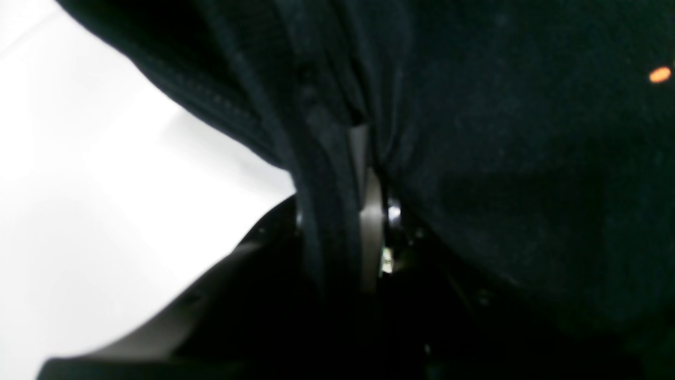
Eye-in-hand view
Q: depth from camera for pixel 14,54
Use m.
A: 0.146
